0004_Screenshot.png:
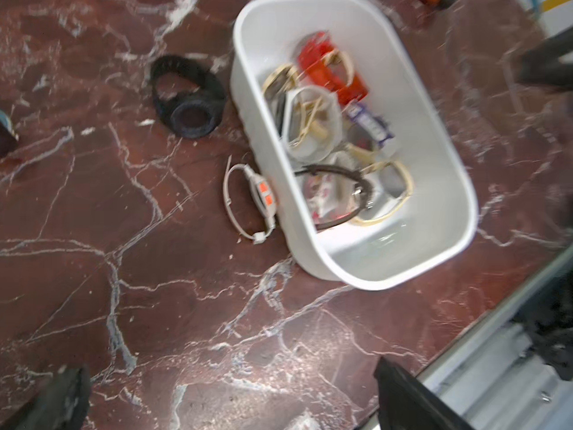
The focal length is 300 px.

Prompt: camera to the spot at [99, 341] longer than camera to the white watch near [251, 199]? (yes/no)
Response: No.

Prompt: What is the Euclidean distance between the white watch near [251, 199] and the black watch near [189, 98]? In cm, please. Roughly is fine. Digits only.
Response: 10

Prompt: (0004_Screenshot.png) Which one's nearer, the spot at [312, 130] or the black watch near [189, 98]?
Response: black watch near [189, 98]

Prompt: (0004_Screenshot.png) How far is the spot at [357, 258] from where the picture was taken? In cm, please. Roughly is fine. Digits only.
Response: 30

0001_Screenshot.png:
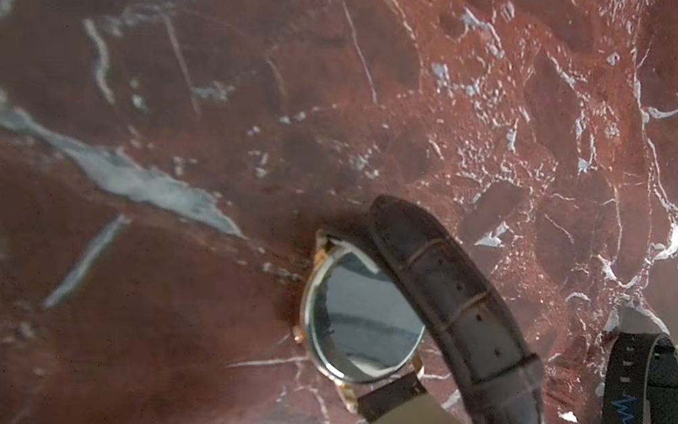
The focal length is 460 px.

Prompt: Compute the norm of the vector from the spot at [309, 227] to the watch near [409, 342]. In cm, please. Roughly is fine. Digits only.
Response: 4

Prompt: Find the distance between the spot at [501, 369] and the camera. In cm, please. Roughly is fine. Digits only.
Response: 8

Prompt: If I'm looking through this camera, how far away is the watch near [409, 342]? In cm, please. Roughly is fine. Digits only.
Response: 13

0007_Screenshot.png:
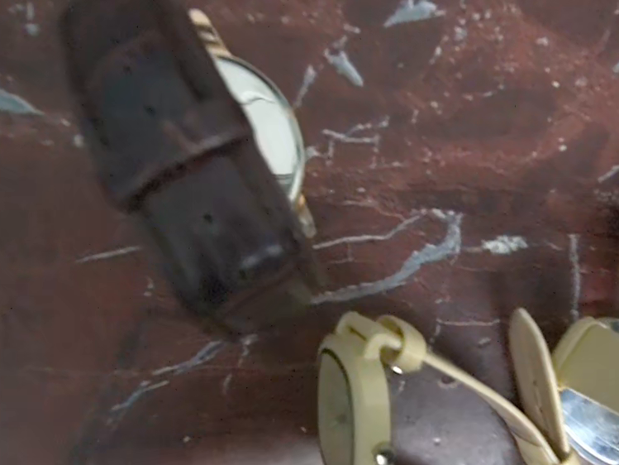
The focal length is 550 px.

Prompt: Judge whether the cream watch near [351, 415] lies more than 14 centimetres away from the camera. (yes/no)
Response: No.

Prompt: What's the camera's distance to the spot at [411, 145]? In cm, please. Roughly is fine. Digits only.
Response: 13

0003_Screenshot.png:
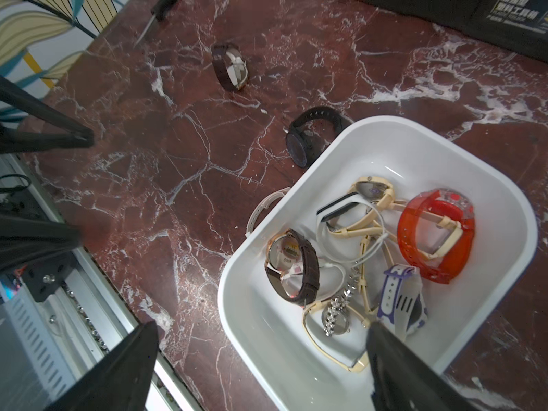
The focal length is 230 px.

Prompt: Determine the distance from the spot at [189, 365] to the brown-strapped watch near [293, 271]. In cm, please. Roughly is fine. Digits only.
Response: 16

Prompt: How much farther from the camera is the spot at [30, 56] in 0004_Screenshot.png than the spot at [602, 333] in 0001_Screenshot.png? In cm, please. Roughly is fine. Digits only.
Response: 3

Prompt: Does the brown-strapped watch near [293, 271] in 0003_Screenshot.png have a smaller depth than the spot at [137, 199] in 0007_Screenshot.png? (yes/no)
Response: No.

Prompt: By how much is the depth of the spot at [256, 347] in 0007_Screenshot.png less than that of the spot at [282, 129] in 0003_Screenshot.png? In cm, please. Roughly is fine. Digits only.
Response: 18

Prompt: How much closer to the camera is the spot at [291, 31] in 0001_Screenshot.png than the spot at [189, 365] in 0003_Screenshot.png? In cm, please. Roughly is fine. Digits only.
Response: 13

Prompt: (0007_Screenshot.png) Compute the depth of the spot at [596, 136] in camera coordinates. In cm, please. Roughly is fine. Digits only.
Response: 14

